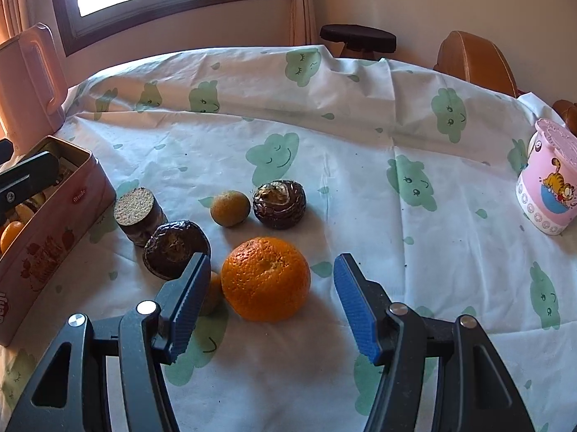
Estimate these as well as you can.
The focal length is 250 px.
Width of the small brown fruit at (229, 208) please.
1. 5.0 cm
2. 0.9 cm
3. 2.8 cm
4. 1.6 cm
3
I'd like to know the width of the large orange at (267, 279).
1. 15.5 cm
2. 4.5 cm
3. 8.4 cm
2
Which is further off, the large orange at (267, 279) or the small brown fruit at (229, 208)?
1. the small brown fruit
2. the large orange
1
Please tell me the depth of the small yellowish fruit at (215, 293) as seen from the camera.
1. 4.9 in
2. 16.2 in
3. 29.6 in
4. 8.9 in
1
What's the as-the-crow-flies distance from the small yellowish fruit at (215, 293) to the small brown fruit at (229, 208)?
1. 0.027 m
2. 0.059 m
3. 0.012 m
2
